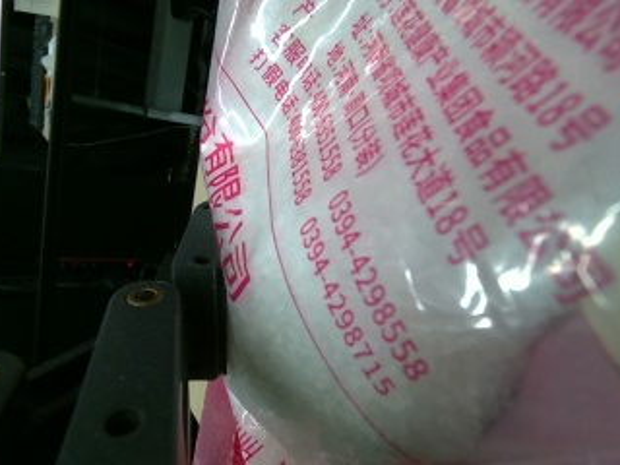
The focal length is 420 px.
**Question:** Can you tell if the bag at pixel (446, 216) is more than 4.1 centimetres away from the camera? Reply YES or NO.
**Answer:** YES

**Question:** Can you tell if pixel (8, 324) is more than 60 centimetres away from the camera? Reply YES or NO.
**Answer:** YES

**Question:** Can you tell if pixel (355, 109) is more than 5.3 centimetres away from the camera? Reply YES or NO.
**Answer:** YES

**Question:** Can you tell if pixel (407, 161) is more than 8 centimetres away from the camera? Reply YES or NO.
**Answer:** NO

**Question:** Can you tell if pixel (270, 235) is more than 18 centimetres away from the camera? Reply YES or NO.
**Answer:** NO

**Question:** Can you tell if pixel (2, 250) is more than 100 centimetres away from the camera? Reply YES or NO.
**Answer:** YES

